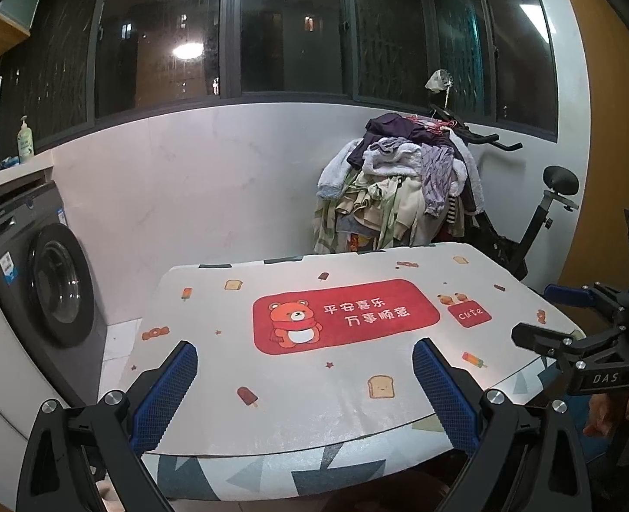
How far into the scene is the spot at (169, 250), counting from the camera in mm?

~1163 millimetres.

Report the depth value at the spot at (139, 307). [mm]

~1177 millimetres.

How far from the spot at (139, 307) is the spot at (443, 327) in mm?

~1382 millimetres.

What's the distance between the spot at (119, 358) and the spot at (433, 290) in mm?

~1325 millimetres.

